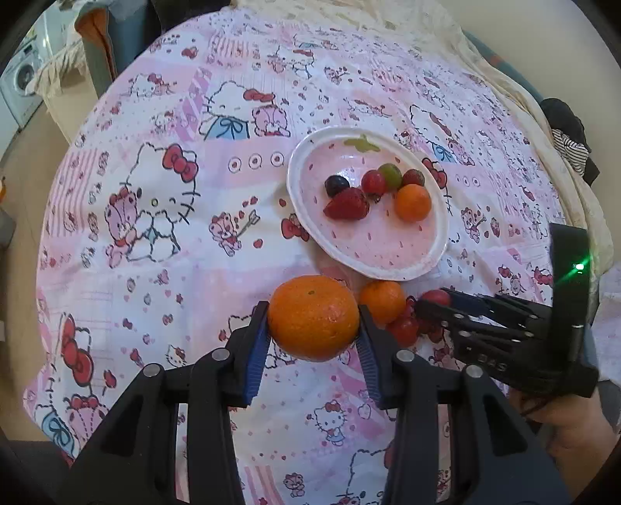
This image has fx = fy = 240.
Which one is the better candidate to cover up the other by being placed over it, the orange fruit at (313, 316) or the plate at (380, 246)?

the plate

Which of the orange fruit at (313, 316) or the plate at (380, 246) would leave more free room in a box after being packed?

the orange fruit

Suppose one were moved onto the camera's line of sight to the other, both keeping their distances. Which of the orange fruit at (313, 316) or the red cherry tomato at (404, 328) would be blocked?

the red cherry tomato

